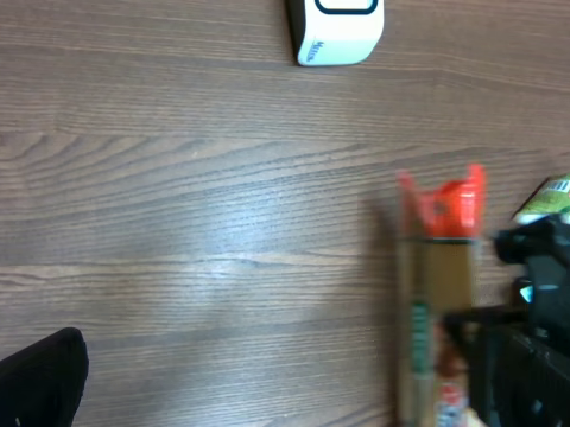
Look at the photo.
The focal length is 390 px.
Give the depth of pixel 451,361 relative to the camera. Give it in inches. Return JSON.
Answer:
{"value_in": 12.7}
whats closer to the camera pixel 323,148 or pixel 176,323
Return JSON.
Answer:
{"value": "pixel 176,323"}
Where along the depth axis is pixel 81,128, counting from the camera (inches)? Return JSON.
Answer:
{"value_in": 14.6}
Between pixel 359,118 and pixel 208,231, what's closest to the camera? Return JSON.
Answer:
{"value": "pixel 208,231"}
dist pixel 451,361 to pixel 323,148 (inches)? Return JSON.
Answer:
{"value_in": 9.7}
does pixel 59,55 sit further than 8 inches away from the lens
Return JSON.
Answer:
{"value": true}
